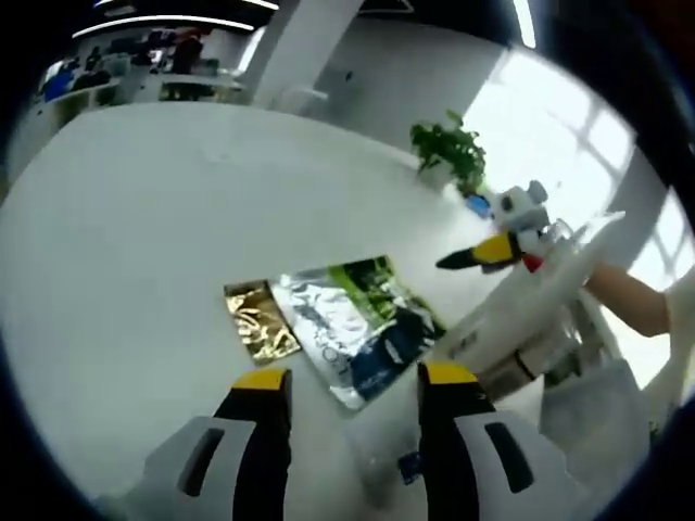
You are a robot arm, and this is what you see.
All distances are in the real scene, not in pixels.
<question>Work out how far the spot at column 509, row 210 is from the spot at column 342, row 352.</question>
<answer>28.5 cm</answer>
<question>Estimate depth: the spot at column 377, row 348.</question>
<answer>17.7 cm</answer>
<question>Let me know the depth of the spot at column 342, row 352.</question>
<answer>16.2 cm</answer>
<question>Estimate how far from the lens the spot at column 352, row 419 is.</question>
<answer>12.6 cm</answer>
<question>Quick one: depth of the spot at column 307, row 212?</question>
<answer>29.1 cm</answer>
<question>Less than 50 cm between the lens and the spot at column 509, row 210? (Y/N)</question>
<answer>Y</answer>
